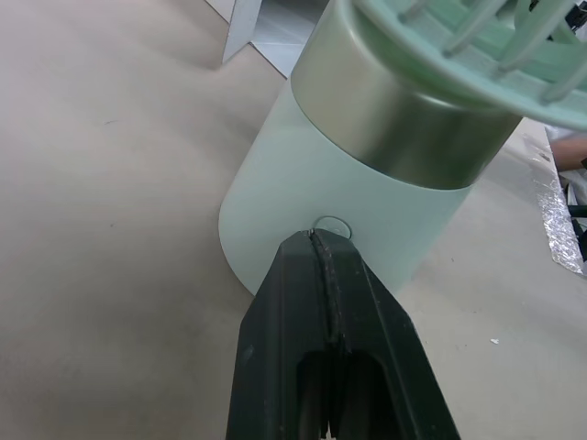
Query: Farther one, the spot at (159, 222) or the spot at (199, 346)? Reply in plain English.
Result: Measured from the camera, the farther of the spot at (159, 222) and the spot at (199, 346) is the spot at (159, 222).
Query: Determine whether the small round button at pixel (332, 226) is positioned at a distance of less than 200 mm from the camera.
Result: yes
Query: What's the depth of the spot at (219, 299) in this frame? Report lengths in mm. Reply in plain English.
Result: From the viewpoint of this photo, the spot at (219, 299) is 118 mm away.
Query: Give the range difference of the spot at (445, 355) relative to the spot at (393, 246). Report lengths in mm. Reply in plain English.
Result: Relative to the camera, the spot at (445, 355) is deeper than the spot at (393, 246) by 30 mm.
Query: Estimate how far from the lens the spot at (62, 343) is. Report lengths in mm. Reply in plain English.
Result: Seen from the camera, the spot at (62, 343) lies at a depth of 94 mm.
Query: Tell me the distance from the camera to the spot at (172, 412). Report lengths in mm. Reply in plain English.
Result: In this image, the depth of the spot at (172, 412) is roughly 93 mm.
